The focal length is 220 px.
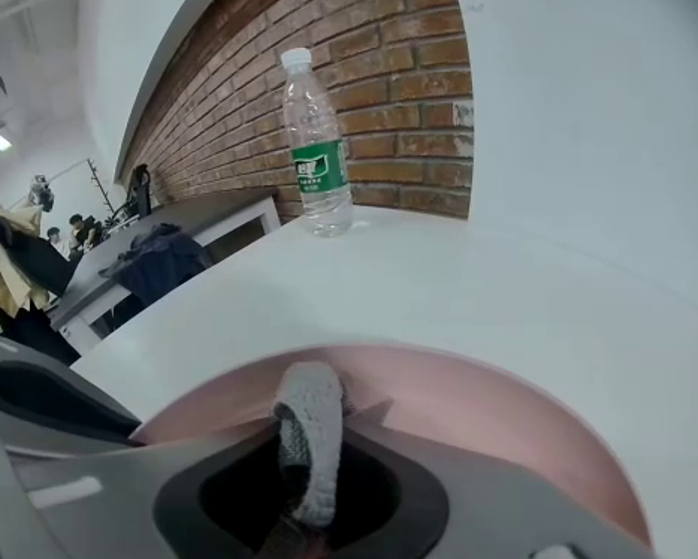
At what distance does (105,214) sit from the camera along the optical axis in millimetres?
2225

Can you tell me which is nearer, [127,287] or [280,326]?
[280,326]

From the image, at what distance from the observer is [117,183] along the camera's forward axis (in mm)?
2310

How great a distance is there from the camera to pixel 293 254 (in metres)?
0.278

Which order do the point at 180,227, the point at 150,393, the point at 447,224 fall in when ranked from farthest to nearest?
the point at 180,227, the point at 447,224, the point at 150,393

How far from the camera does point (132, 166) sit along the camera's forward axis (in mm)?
1765

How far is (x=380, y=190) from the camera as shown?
1.840 feet

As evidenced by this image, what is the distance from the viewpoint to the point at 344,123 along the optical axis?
50.6 cm

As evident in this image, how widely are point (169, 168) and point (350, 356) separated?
182.8 cm

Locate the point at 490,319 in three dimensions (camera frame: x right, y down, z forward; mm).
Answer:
(109, 28, 162)

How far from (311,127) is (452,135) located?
319mm

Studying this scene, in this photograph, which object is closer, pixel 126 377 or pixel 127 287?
pixel 126 377

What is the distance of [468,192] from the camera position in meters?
0.446

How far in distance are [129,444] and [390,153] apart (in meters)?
0.610

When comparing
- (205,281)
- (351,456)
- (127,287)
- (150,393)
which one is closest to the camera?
(351,456)

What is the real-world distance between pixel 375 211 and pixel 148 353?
359 millimetres

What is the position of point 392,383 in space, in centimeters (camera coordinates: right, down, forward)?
(2.3, 5.2, 10.9)

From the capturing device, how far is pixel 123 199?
8.039 ft

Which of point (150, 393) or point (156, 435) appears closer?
point (156, 435)

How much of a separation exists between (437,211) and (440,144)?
5.68 inches

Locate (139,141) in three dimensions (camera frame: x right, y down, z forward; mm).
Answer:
(-1673, -1244, 1276)

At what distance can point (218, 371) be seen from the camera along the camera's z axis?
0.468ft

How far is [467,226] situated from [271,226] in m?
0.687
